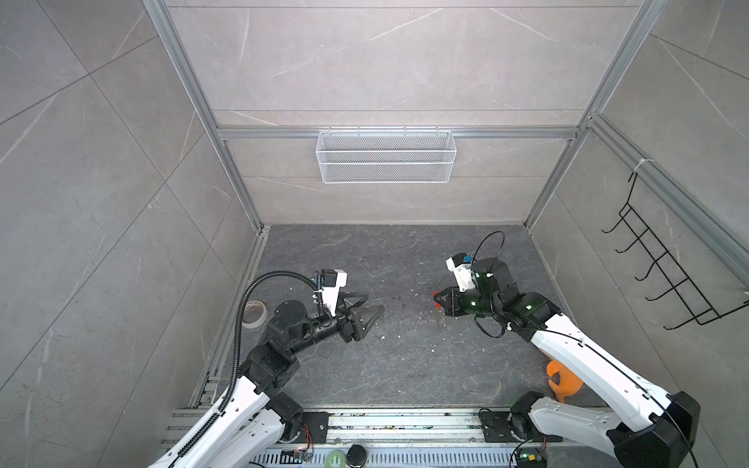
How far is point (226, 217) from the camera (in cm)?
102.3
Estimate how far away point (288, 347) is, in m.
0.51
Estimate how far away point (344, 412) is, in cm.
78.5
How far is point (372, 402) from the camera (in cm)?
79.4
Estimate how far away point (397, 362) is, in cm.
86.5
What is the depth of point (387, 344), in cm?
89.9
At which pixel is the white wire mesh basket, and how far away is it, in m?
(422, 160), 0.897 m
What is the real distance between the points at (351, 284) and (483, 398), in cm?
55.1
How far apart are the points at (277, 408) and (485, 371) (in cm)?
58.5
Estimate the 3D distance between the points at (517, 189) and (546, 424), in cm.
82.9
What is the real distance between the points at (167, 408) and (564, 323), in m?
0.97
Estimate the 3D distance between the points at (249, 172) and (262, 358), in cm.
79.1
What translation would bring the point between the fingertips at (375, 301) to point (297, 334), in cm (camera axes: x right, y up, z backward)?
-13.9, -3.6, 12.7
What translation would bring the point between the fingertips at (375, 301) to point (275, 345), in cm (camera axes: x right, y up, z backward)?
-18.7, -6.3, 10.6
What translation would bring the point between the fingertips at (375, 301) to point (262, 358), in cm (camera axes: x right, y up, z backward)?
-20.2, -8.0, 12.8
